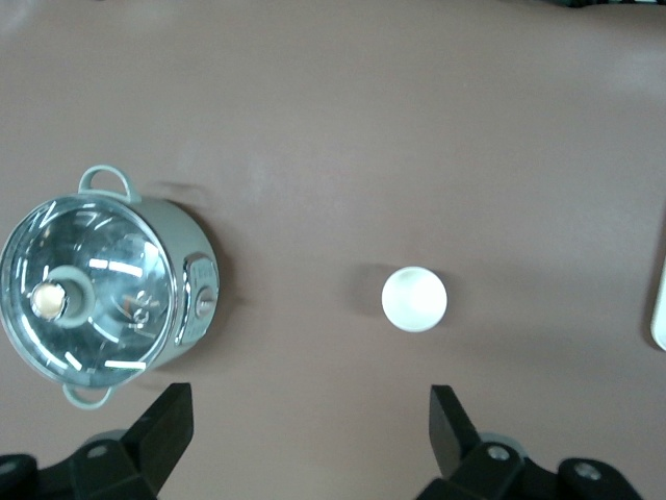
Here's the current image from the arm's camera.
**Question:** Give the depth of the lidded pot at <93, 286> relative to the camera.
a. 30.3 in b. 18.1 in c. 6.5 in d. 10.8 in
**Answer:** b. 18.1 in

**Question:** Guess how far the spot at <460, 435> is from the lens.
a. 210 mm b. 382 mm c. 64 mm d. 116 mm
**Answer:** d. 116 mm

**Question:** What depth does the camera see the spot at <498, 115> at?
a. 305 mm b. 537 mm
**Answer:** b. 537 mm

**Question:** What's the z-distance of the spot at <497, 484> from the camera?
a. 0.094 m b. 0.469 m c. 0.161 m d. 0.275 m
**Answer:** a. 0.094 m

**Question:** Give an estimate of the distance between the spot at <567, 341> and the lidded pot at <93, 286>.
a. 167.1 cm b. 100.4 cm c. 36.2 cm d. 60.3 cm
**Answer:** d. 60.3 cm

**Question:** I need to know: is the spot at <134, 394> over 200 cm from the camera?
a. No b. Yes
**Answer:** a. No

